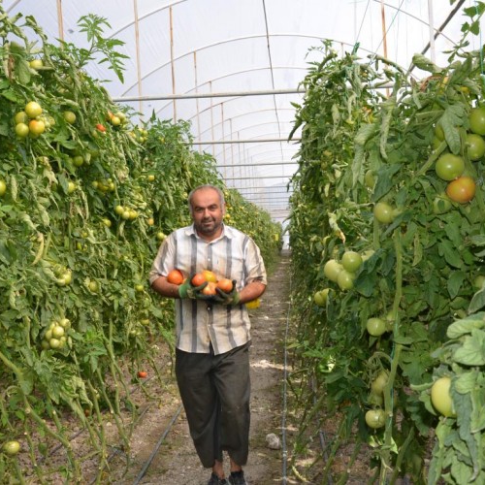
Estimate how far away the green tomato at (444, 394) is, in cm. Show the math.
Opposite edges: (440, 377), (445, 417)
Real size: about 6.2 cm
Apparent size = sqrt((445 - 440)^2 + (417 - 377)^2) = 40 px
Focal length: about 600 px
Depth = focal length * real size / apparent size = 600 * 6.2 / 40 = 93.0 cm
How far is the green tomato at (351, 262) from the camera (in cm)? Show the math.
Opposite edges: (351, 250), (351, 272)
Real size: about 6.6 cm
Apparent size = 272 - 250 = 22 px
Depth = focal length * real size / apparent size = 600 * 6.6 / 22 = 180.0 cm
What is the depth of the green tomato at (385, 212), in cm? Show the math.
Opposite edges: (374, 205), (393, 219)
Real size: about 6.6 cm
Apparent size = sqrt((393 - 374)^2 + (219 - 205)^2) = 24 px
Depth = focal length * real size / apparent size = 600 * 6.6 / 24 = 165.0 cm
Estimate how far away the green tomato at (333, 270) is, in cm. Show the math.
Opposite edges: (337, 260), (328, 279)
Real size: about 6.9 cm
Apparent size = sqrt((337 - 328)^2 + (279 - 260)^2) = 21 px
Depth = focal length * real size / apparent size = 600 * 6.9 / 21 = 197.1 cm
